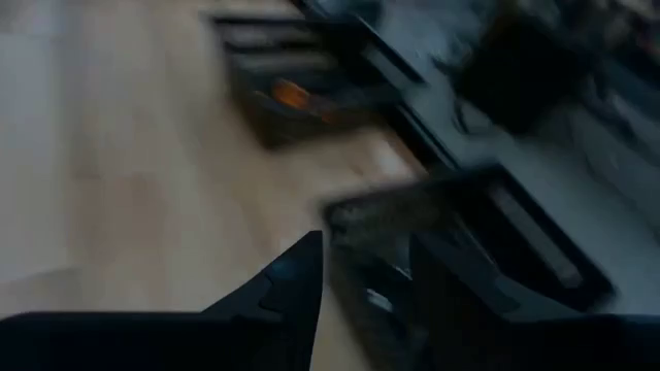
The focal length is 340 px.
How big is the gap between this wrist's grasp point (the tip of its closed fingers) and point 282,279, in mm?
44

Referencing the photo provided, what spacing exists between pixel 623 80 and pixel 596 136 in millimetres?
732

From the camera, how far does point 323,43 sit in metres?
0.320

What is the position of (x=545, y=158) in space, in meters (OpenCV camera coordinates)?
(1.285, -0.178, 2.021)

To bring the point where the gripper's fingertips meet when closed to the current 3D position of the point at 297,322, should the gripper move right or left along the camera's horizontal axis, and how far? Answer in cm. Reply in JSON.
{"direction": "left", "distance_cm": 1.8}

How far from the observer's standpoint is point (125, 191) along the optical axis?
7.84 inches

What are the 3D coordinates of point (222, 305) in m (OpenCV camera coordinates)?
(-0.020, 0.022, 0.061)

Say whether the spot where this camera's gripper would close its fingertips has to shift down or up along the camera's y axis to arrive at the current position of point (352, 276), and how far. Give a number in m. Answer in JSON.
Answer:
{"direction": "down", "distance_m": 0.024}

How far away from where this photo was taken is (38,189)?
184 millimetres

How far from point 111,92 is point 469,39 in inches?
117.61

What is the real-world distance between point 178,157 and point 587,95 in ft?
8.449

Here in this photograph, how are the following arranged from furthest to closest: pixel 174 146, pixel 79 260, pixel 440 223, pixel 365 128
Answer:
pixel 365 128
pixel 440 223
pixel 174 146
pixel 79 260

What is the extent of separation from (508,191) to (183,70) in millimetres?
276

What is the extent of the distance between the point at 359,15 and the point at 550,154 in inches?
84.60

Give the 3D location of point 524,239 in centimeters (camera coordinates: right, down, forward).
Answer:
(13.3, 3.6, 23.1)

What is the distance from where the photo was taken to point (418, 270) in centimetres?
9.4

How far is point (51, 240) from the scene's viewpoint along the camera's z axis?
0.556 ft

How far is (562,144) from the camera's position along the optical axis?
2.212 meters

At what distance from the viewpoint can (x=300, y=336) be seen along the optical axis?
7.1cm

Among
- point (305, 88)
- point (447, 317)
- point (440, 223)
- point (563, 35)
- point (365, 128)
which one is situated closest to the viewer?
point (447, 317)

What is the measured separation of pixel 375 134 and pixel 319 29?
0.109m

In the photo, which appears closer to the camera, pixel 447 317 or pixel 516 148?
pixel 447 317

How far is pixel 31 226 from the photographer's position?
171 millimetres

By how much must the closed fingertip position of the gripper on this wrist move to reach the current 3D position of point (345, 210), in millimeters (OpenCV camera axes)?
(-4, -6, 67)

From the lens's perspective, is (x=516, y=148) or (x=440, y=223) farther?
(x=516, y=148)

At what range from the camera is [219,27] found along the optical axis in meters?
0.250

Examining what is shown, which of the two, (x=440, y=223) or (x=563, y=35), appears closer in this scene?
(x=440, y=223)
